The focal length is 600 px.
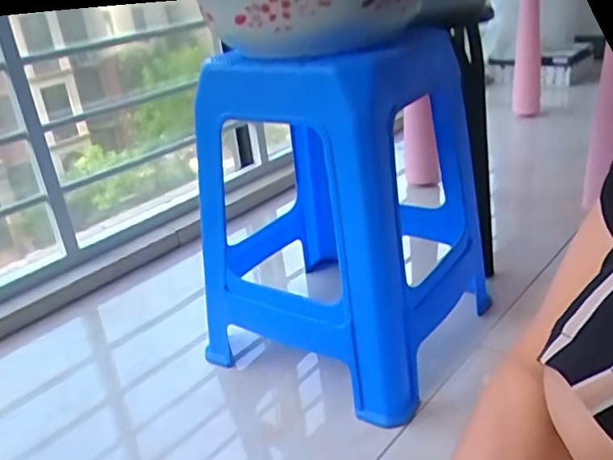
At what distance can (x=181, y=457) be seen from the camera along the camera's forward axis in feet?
5.404

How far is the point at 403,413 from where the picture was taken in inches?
31.86

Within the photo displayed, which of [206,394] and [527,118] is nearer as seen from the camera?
[206,394]

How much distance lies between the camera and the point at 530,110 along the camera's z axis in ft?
7.147

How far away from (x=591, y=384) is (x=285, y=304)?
61.5cm

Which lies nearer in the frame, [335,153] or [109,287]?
[335,153]

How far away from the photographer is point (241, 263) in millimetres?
1026

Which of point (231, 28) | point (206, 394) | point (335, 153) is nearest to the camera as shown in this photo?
point (335, 153)

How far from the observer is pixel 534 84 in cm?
211.4

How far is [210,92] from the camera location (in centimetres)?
79.4

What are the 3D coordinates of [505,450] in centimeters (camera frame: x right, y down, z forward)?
(12.1, 13.4, 36.6)

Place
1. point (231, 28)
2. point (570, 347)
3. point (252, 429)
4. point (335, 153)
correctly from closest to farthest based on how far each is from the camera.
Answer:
point (570, 347) < point (335, 153) < point (231, 28) < point (252, 429)

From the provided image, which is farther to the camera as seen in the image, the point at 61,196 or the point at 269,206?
the point at 269,206

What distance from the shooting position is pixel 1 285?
4.062 feet

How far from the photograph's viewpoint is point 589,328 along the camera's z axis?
0.248 metres

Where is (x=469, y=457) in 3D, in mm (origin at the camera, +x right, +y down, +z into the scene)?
(101, 141, 374)

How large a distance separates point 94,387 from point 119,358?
8.2cm

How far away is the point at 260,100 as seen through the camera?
2.889 ft

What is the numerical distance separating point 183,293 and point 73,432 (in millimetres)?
403

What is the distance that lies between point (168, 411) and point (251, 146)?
73.4 centimetres

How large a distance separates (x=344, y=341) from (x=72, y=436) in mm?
866

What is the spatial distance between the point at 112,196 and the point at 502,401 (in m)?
1.494

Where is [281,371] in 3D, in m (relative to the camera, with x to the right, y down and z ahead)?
(-0.039, 0.226, 0.959)
